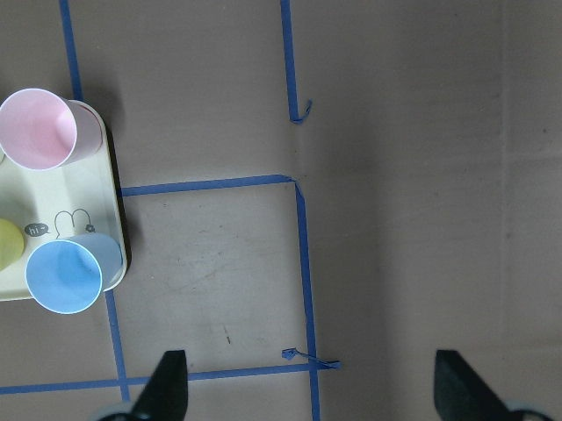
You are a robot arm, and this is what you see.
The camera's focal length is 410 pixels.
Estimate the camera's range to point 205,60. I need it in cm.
45.1cm
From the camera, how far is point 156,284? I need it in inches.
19.4in
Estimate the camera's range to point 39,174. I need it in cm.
47.2cm
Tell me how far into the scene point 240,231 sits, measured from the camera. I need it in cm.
48.3cm
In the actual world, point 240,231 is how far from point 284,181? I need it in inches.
3.1in
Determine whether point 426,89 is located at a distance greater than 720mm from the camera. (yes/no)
no
